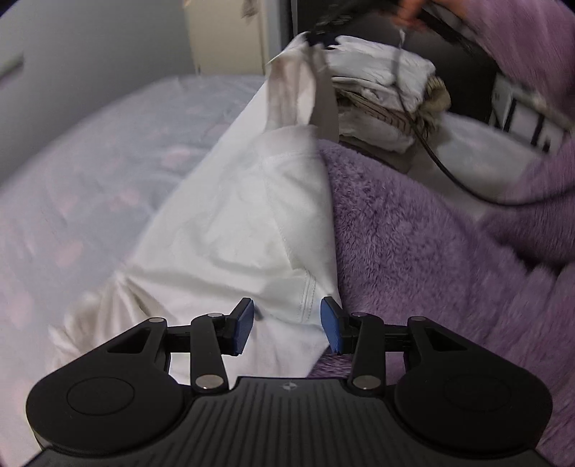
[INFO] which nearer the point at (338, 314) or the point at (154, 124): The point at (338, 314)
[INFO] proximity winner the point at (178, 40) vs the point at (423, 89): The point at (423, 89)
[INFO] measured depth of the point at (274, 415): 1.9 inches
[INFO] farther one between the point at (80, 151) and the point at (341, 105): The point at (80, 151)
